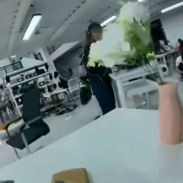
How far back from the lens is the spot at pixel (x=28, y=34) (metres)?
roughly 3.244 metres
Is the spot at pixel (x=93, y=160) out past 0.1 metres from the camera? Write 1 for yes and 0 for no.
1
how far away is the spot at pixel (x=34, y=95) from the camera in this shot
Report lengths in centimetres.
roughly 154.3 centimetres
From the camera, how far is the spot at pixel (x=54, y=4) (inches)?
roughly 122.1 inches
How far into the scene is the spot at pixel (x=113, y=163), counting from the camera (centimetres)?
roughly 26.8 centimetres
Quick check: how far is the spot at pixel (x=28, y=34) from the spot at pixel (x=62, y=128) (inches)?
roughly 108.3 inches
